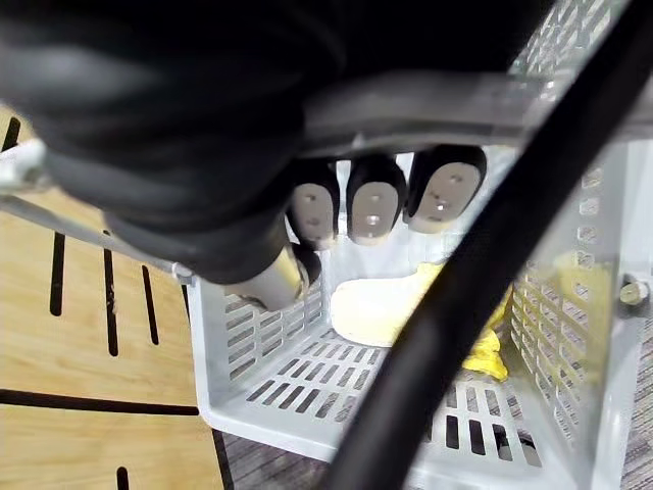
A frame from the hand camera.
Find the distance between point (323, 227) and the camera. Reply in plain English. In camera coordinates, point (323, 227) has a depth of 10.3 centimetres.
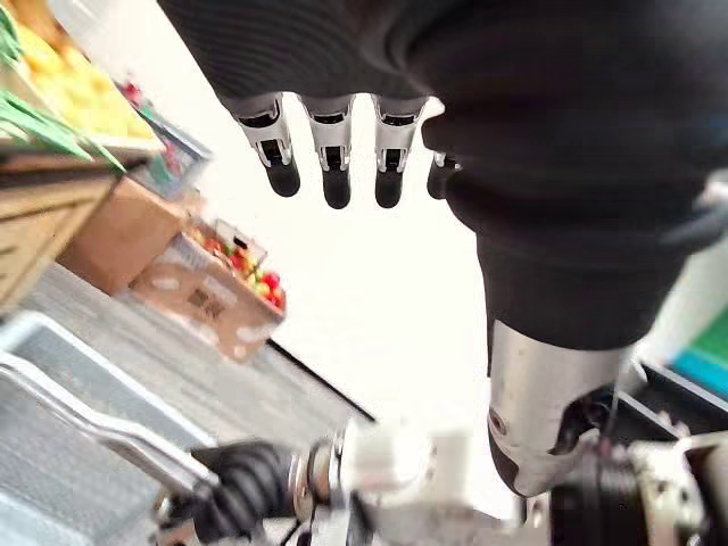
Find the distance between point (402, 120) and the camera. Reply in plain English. In camera coordinates, point (402, 120) has a depth of 13.4 centimetres.
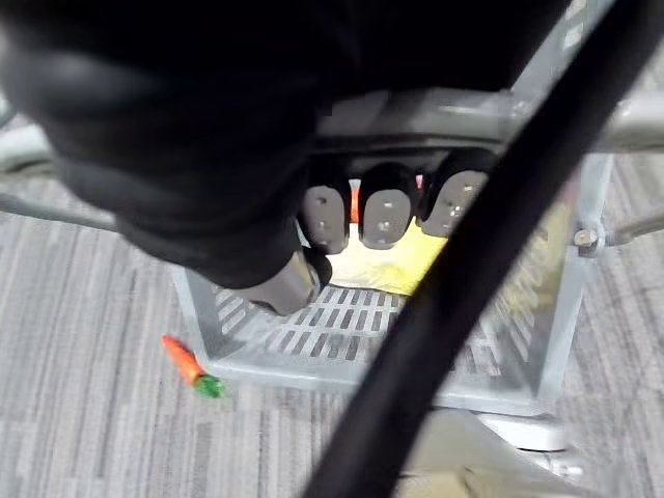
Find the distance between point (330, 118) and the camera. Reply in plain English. In camera coordinates, point (330, 118) has a depth of 6.8 centimetres.
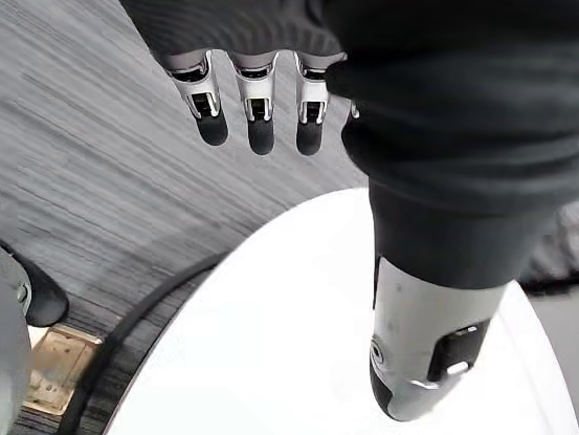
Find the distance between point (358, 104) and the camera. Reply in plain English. In camera coordinates, point (358, 104) has a depth of 5.9 centimetres.
